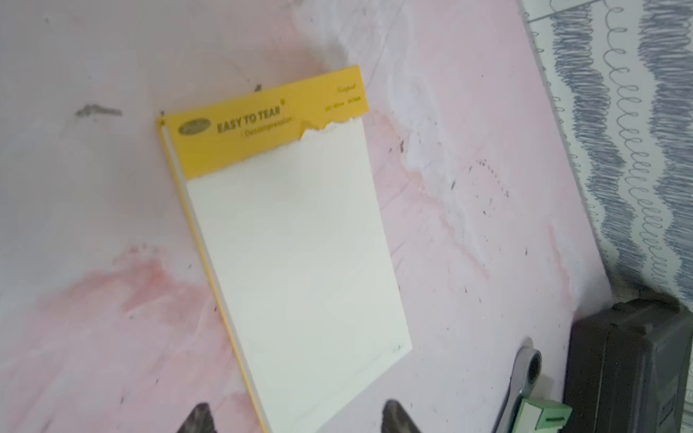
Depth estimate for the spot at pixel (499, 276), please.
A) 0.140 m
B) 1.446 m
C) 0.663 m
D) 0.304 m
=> D) 0.304 m
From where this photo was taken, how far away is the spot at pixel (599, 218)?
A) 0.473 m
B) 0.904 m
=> A) 0.473 m
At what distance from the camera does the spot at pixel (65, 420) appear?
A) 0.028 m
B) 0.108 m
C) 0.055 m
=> B) 0.108 m
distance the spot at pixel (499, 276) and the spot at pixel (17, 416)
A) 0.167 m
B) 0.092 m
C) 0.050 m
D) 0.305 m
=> D) 0.305 m
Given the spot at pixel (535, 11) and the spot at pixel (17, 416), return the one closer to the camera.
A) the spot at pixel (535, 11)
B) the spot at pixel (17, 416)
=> B) the spot at pixel (17, 416)
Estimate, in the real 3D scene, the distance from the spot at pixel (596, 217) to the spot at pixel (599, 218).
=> 0.004 m
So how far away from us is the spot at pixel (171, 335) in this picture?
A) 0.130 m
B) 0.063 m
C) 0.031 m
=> A) 0.130 m
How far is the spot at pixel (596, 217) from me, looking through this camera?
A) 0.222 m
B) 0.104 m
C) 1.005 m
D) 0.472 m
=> D) 0.472 m
